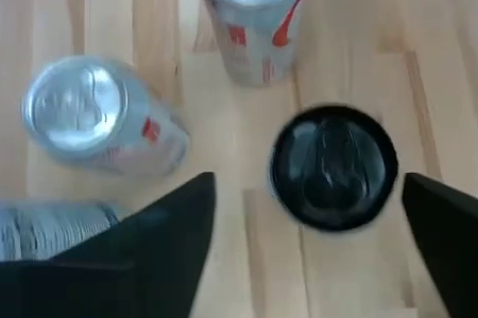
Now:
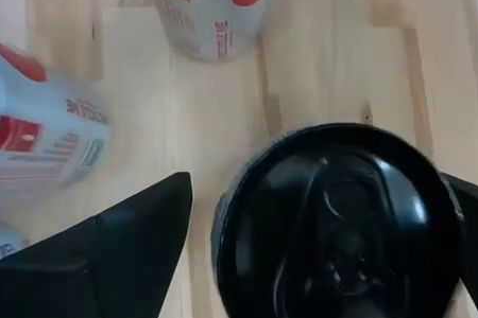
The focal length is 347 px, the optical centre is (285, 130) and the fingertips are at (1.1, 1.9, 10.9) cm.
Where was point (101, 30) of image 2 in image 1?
[181, 69]
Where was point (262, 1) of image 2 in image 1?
[293, 42]
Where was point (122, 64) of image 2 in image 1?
[197, 91]
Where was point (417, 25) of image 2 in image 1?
[417, 49]
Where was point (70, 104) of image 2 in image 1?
[171, 117]
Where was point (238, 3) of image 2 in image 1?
[277, 45]
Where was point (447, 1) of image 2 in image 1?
[442, 29]
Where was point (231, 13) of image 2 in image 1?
[272, 52]
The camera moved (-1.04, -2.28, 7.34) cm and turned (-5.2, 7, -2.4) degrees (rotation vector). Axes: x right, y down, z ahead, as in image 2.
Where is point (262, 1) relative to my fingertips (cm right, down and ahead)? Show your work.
In image 1: (293, 42)
Lens distortion: small
Without the rotation = (293, 42) rotated by (5.2, -7, 2.4) degrees = (255, 7)
Disparity in x = 255 - 262 = -7 px, too small to triangulate
Estimated depth: about 17.5 cm
Right of the camera = (x - centre x) * depth / focal length = (262 - 285) * 17.5 / 347 = -1.2 cm
Down from the camera = (y - centre y) * depth / focal length = (1 - 130) * 17.5 / 347 = -6.5 cm
From the fingertips = (right, down, depth) - fingertips = (-1.2, -6.5, 17.5) - (1.1, 1.9, 10.9) = (-2.3, -8.4, 6.6) cm
Would the fingertips close on that exact spot? no
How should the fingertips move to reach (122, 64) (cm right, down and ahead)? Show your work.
In image 1: (197, 91)
Lens distortion: small
Without the rotation = (197, 91) rotated by (5.2, -7, 2.4) degrees = (151, 52)
Disparity in x = 151 - 122 = 29 px
Pixels from centre = 151 - 285 = -134 px
Depth = (focal length * move right - pixels from centre * move ahead) / disparity = (347 * (-1.04) - (-134) * 7.34) / 29 = (-360.88 - (-983.56)) / 29 = 622.68 / 29 = 21.5 cm
Right of the camera = (x - centre x) * depth / focal length = (122 - 285) * 21.5 / 347 = -10.1 cm
Down from the camera = (y - centre y) * depth / focal length = (64 - 130) * 21.5 / 347 = -4.1 cm
From the fingertips = (right, down, depth) - fingertips = (-10.1, -4.1, 21.5) - (1.1, 1.9, 10.9) = (-11.2, -6.0, 10.6) cm
Would the fingertips close on that exact spot? no
